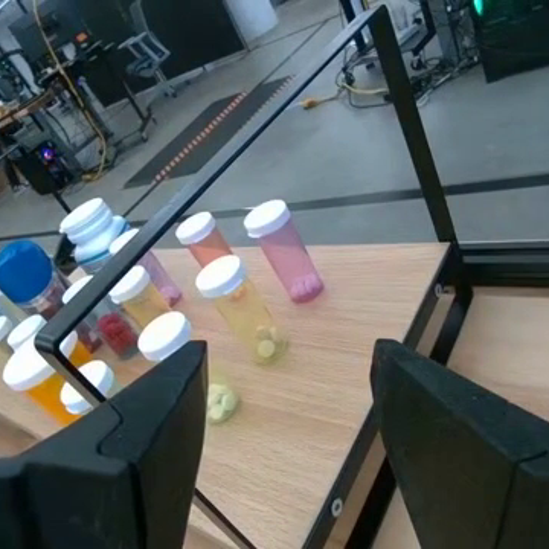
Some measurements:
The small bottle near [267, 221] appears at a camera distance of 0.28 m.
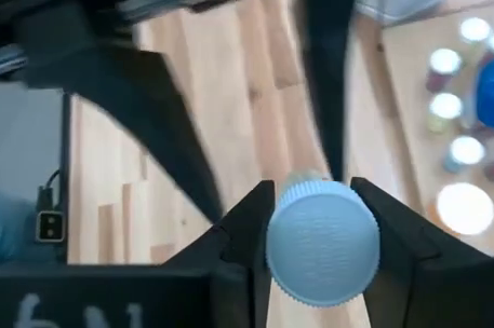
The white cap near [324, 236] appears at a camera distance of 0.08 m.
